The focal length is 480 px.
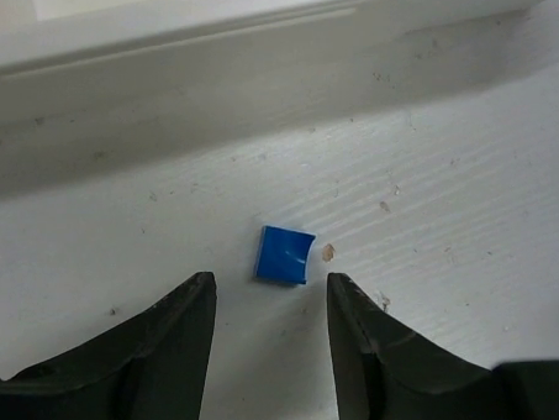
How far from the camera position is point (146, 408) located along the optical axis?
0.248ft

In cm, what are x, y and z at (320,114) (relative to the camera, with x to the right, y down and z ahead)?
(1.3, -3.1, 15.8)

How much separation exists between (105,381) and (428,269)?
0.121 m

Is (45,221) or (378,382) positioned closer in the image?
(378,382)

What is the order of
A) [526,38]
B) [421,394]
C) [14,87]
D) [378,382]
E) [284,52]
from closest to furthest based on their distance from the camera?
1. [421,394]
2. [378,382]
3. [14,87]
4. [284,52]
5. [526,38]

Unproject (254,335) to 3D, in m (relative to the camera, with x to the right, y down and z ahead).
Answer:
(-0.008, 0.040, 0.154)

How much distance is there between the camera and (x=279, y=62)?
148 mm

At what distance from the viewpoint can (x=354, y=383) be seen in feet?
0.304

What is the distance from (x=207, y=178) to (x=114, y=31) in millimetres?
68

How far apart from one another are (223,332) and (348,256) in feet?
0.155

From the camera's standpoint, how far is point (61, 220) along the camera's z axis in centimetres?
14.8

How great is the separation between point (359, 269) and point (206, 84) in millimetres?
77

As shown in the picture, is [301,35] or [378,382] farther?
[301,35]

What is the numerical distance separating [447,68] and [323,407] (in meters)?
0.121

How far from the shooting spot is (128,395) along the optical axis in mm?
68

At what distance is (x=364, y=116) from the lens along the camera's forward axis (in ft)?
0.523

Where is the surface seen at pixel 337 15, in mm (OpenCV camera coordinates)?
(13, -44, 109)

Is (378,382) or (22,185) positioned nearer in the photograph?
(378,382)

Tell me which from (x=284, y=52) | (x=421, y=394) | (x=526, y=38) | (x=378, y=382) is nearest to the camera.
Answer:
(x=421, y=394)

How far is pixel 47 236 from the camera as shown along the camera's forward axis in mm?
148

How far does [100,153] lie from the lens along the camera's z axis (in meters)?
0.150

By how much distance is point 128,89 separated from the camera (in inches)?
5.36

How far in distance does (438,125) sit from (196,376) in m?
0.111
